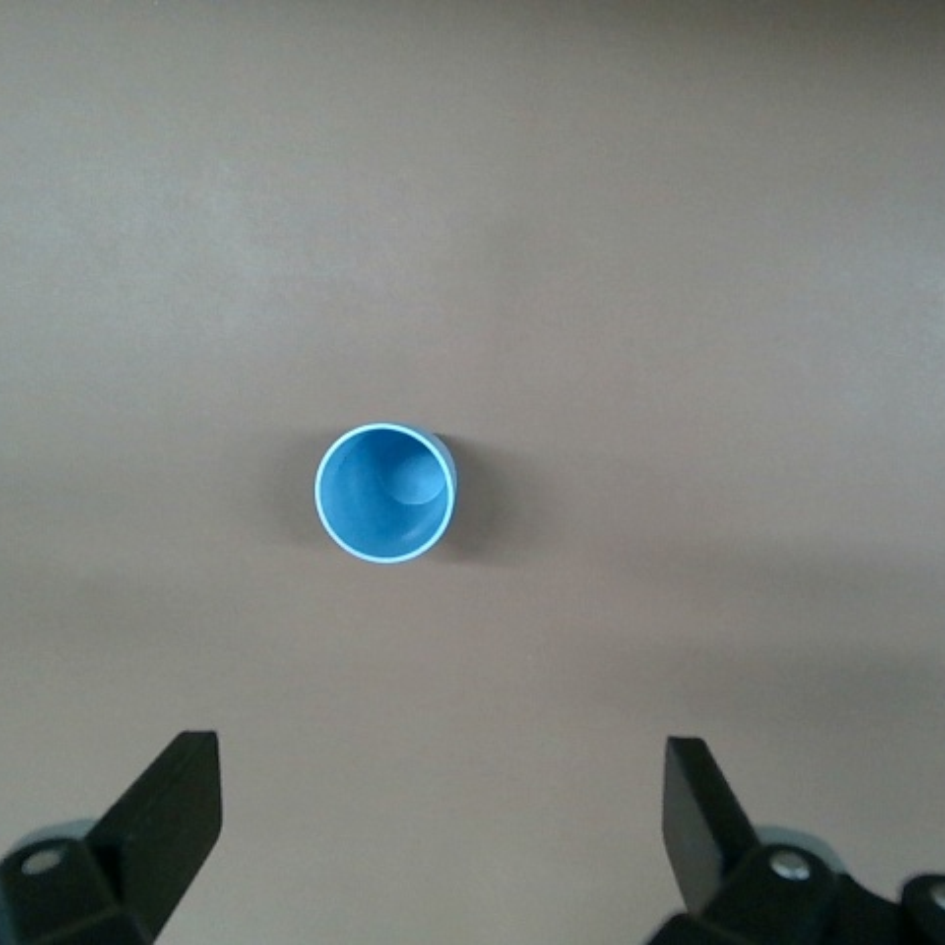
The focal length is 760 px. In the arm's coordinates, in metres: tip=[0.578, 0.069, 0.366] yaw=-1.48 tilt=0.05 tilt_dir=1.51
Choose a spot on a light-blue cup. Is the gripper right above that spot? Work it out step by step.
Light-blue cup: at (386, 481)
Going straight down, the gripper lands at: (507, 504)
Offset right in the image ≈ -0.083 m
Offset up in the image ≈ 0.017 m
Image right, in the arm's axes = (cos(yaw), sin(yaw)) = (cos(-1.48), sin(-1.48)) = (0.091, -0.996)
Image up, in the arm's axes = (-sin(yaw), cos(yaw)) = (0.996, 0.091)
Move = offset right × image right + offset up × image up = -0.083 × (0.091, -0.996) + 0.017 × (0.996, 0.091) = (0.009, 0.084) m
New position = tip + move = (0.578, 0.069) + (0.009, 0.084) = (0.587, 0.153) m
Length of the move = √(0.009² + 0.084²) = 0.084 m
Lined up (within 0.02 m)? 0.084 ≥ 0.02, so no
